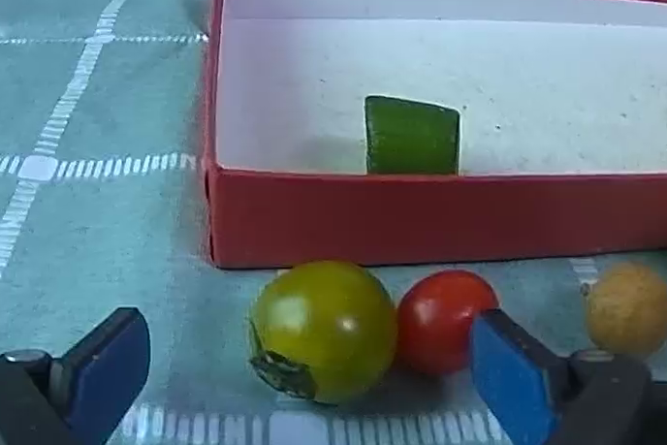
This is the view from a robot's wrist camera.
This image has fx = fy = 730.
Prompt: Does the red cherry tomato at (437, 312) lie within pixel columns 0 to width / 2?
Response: no

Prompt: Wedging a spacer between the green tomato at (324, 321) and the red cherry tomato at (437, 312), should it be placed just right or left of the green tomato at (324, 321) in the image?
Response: right

